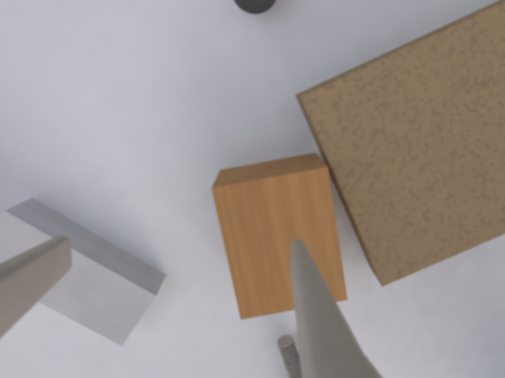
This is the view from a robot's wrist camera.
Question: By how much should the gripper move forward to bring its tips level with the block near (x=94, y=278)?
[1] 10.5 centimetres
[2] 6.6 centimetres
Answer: [2] 6.6 centimetres

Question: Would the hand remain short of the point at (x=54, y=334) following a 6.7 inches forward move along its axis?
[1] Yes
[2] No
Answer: [2] No

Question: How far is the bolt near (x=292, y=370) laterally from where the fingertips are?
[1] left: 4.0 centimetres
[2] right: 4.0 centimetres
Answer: [2] right: 4.0 centimetres

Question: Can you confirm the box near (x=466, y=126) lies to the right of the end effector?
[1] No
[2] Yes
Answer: [2] Yes

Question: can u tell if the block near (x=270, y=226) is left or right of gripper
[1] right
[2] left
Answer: [1] right

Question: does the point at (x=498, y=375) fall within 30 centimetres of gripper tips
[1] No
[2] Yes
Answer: [2] Yes

